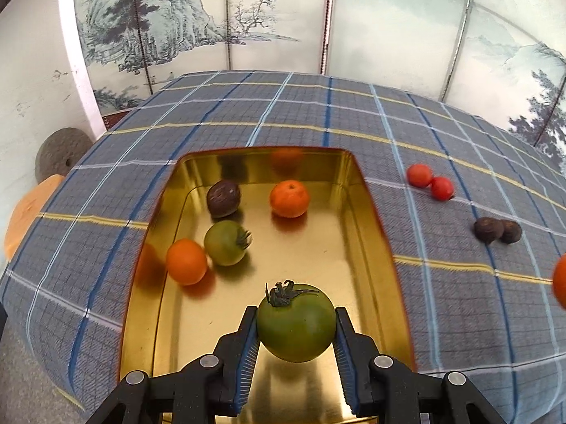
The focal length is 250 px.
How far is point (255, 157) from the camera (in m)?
0.240
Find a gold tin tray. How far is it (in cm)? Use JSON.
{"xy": [335, 249], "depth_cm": 22.7}
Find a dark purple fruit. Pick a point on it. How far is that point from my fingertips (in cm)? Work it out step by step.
Where the fingertips would meet: pixel (293, 313), depth ~ 13.1 cm
Dark purple fruit: pixel (224, 195), depth ~ 22.7 cm
Forward = object depth - fingertip depth = 22.7 - 13.1 = 9.6 cm
Right of the fingertips ~ -6.6 cm
Down from the fingertips ~ -8.4 cm
Distance = sqrt(forward**2 + right**2 + down**2) = sqrt(9.6**2 + (-6.6)**2 + (-8.4)**2) = 14.4 cm
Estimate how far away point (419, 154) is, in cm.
33.9
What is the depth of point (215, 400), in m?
0.065
